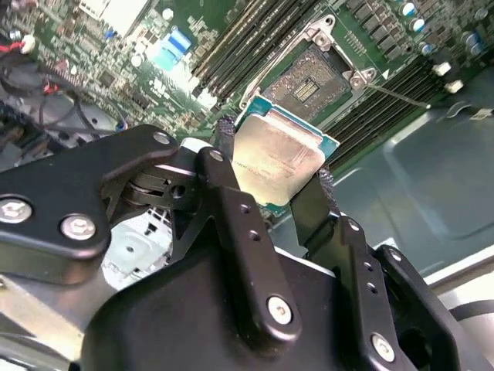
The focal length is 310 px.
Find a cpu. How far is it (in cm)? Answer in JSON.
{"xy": [277, 154], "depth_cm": 14.3}
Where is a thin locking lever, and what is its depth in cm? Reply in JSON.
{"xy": [396, 94], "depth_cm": 26.0}
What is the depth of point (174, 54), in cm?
24.8
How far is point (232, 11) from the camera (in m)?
0.231
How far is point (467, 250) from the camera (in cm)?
16.8
